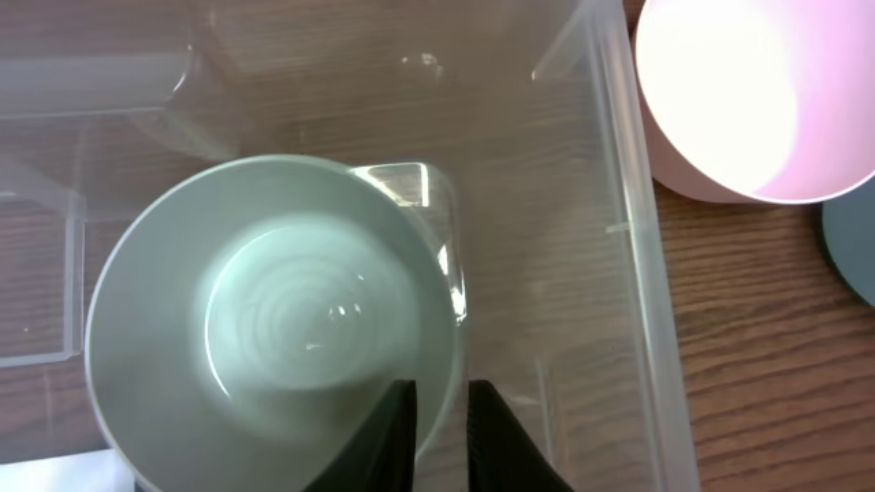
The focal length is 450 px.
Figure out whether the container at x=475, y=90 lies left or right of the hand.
right
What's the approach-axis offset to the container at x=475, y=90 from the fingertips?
164 mm
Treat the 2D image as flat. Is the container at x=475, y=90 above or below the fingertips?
above
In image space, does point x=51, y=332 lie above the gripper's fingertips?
yes
